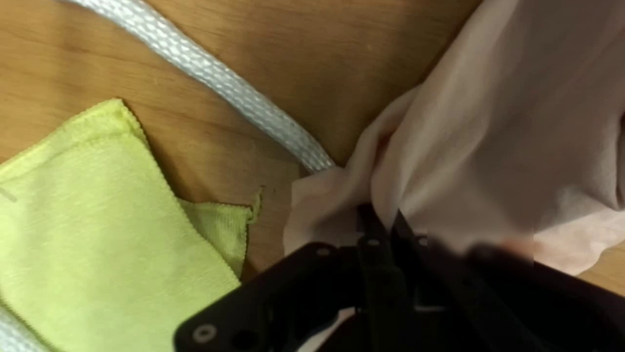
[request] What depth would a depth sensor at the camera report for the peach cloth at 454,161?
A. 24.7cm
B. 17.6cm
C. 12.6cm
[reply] B. 17.6cm
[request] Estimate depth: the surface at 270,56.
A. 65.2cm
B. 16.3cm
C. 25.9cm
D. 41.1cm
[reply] B. 16.3cm
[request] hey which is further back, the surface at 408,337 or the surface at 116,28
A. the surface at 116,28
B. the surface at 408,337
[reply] A. the surface at 116,28
